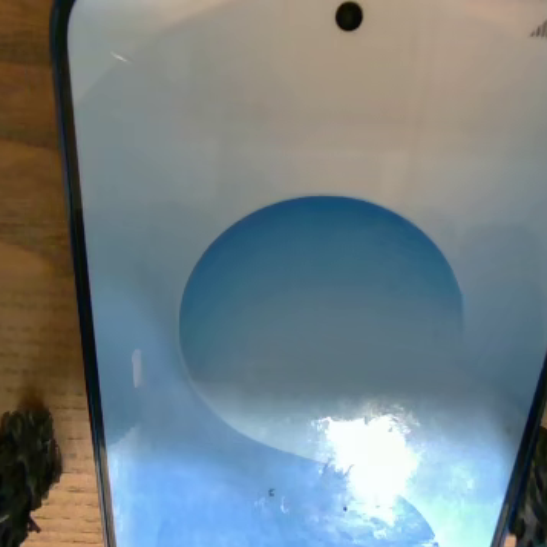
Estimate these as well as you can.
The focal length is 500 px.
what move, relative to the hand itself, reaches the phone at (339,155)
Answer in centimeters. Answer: 1.0 cm to the right; 5.7 cm up; 0.3 cm back
